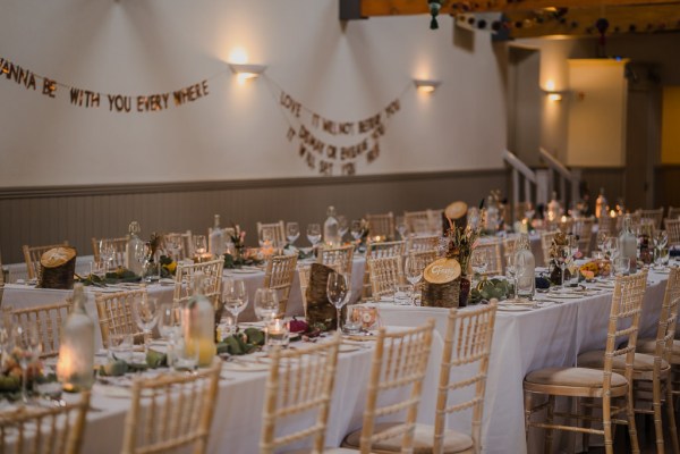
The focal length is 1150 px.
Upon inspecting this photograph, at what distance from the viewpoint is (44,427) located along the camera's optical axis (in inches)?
130

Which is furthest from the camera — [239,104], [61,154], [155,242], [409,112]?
[409,112]

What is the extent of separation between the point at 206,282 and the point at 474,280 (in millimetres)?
1498

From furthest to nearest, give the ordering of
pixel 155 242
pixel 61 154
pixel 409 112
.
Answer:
pixel 409 112
pixel 61 154
pixel 155 242

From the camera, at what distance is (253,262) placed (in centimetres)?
803

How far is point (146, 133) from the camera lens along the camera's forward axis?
33.3 ft

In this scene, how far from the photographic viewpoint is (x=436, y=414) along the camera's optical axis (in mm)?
4453

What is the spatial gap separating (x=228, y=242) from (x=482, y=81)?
8406 millimetres

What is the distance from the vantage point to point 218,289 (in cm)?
680

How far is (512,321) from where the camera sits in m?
5.53

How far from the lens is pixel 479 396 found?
4738 millimetres

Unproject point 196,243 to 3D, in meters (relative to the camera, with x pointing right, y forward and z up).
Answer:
(-0.94, 7.54, -0.11)

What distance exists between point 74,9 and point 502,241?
394 centimetres

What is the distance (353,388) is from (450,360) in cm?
41

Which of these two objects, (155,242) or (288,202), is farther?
(288,202)

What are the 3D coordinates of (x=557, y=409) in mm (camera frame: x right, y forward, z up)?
(1190, 6328, -998)

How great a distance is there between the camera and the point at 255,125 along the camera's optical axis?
11.6 metres

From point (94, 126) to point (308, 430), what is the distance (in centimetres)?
641

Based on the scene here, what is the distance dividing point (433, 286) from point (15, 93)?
4.49 meters

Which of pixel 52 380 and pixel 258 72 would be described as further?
pixel 258 72

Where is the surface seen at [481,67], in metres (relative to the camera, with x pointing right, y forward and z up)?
(1.96, 16.00, 2.21)

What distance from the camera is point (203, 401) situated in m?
3.37

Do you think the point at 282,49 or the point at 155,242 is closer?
the point at 155,242
